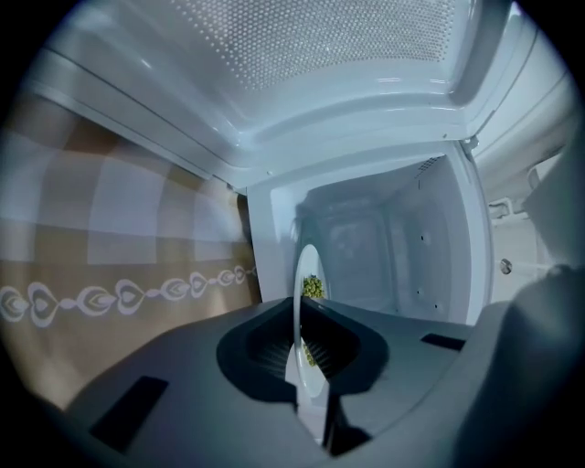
[INFO] pixel (345, 175) distance from lens (centimeters): 12
[INFO] pixel (394, 162) distance from lens (centimeters): 10
[INFO] pixel (407, 153) distance from lens (centimeters): 9
[INFO] pixel (354, 173) distance from lens (centimeters): 12
[INFO] pixel (410, 164) distance from lens (centimeters): 10
[INFO] true distance pixel (407, 153) to pixel (354, 173) (centimeters): 5
